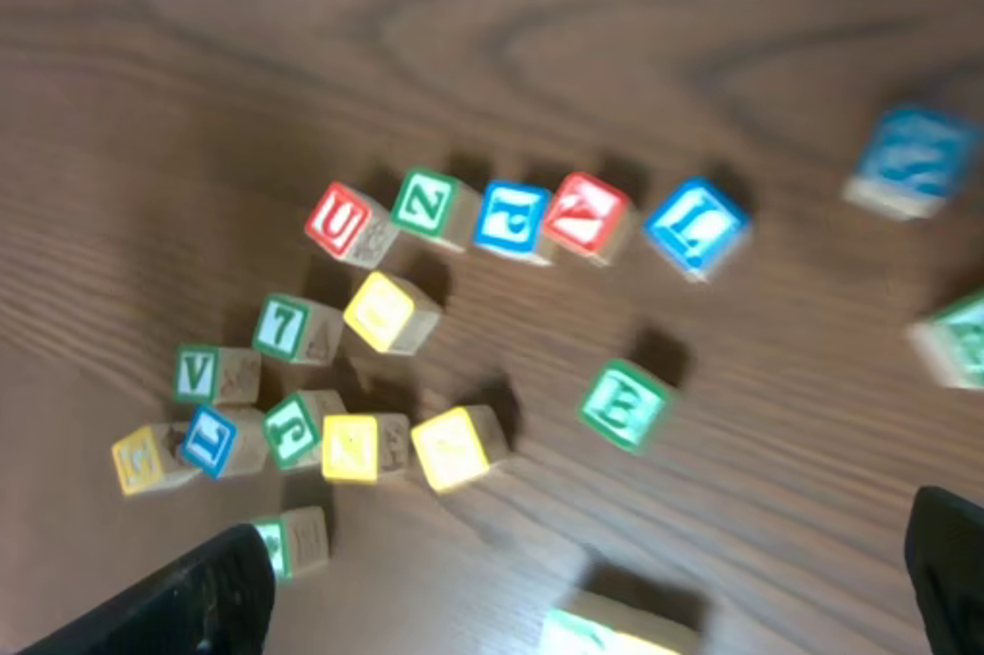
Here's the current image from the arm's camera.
In this picture, the blue-lettered cube seen at (696, 228) is left of the gripper or right?
=> right
Estimate the straight-line distance from the gripper tips to the block seen at (925, 143). (in meters) Leave out the unit.
=> 0.225
Looking at the image, is the yellow cube seen at (461, 439) situated on the gripper's left or right?
=> left
